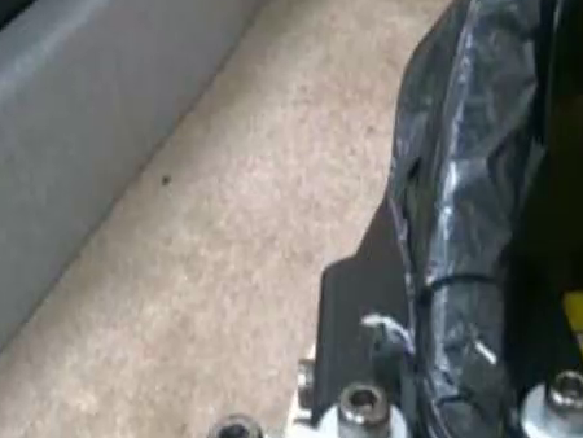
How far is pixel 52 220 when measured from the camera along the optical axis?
1.961 ft

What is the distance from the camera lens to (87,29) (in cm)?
58.0

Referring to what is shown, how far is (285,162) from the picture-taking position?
69.2cm

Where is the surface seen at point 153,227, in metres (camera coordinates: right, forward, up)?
(-0.138, 0.655, -0.007)

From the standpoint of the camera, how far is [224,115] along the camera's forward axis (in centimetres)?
75.5

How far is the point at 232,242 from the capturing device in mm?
628

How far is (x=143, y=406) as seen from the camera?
526mm

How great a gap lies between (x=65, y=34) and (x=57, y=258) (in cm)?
15.9

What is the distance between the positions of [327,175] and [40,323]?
0.978ft

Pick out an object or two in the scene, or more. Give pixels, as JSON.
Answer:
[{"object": "bag liner", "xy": [465, 174]}]

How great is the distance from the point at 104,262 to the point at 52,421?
142 mm

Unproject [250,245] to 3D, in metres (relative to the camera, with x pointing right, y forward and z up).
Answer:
(-0.038, 0.622, -0.020)

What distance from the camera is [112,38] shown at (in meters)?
0.611

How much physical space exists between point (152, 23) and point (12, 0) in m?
0.151

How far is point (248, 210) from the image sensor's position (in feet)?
2.146
